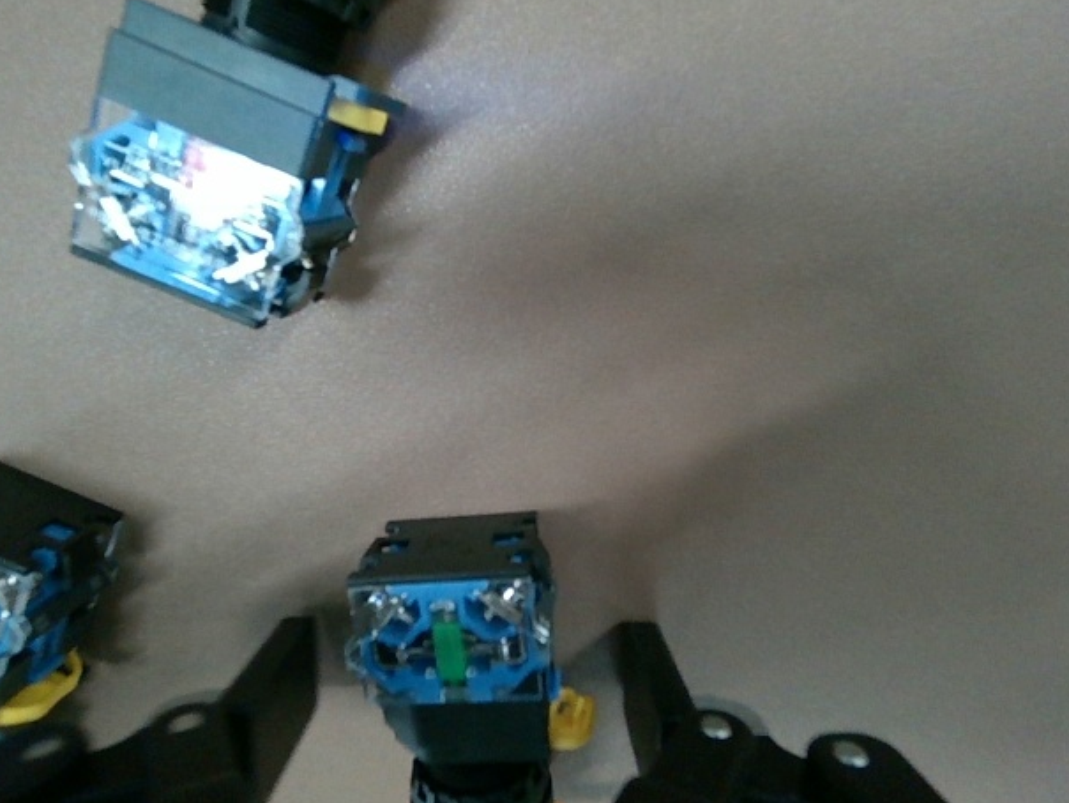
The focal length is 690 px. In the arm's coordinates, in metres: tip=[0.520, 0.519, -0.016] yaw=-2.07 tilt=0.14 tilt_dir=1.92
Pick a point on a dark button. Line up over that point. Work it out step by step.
Dark button: at (453, 634)
Going straight down, the gripper lands at: (473, 648)
Offset right in the image ≈ 0.003 m
Offset up in the image ≈ 0.029 m
Image right, in the arm's axes = (cos(yaw), sin(yaw)) = (cos(-2.07), sin(-2.07)) = (-0.479, -0.878)
Image up, in the arm's axes = (-sin(yaw), cos(yaw)) = (0.878, -0.479)
Move = offset right × image right + offset up × image up = 0.003 × (-0.479, -0.878) + 0.029 × (0.878, -0.479) = (0.024, -0.017) m
Goal = tip + move = (0.520, 0.519) + (0.024, -0.017) = (0.544, 0.502) m
Distance to move = √(0.024² + (-0.017)²) = 0.029 m
Already lined up (within 0.02 m)? 0.029 ≥ 0.02, so no
